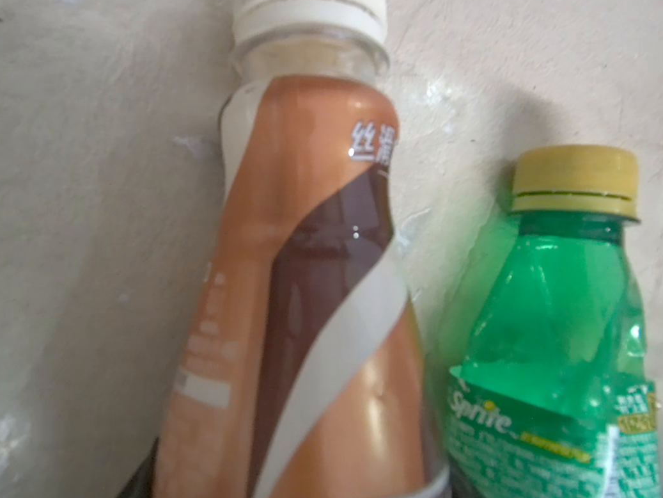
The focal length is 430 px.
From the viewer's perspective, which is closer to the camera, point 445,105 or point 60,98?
point 60,98

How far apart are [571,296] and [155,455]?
4.10 inches

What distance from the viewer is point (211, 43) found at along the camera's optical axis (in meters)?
0.099

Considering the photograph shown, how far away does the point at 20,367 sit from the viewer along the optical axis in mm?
91

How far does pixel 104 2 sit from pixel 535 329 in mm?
126

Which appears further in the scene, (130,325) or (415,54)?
(415,54)

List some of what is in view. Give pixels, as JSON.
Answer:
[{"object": "brown bottle", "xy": [304, 312]}]

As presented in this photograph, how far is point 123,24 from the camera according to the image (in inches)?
3.58

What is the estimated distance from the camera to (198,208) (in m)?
0.103

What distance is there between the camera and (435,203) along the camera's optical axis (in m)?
0.131

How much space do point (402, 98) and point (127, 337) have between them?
9.4 cm

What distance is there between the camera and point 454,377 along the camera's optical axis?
122 millimetres

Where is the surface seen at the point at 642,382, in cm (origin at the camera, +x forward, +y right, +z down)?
(13.7, 9.0, 3.6)

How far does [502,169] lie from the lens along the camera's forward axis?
0.140m

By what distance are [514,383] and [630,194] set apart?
0.057 metres

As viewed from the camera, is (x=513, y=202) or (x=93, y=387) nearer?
(x=93, y=387)

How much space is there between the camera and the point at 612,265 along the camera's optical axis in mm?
121

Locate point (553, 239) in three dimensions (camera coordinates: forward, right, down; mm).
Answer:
(123, 60, -3)
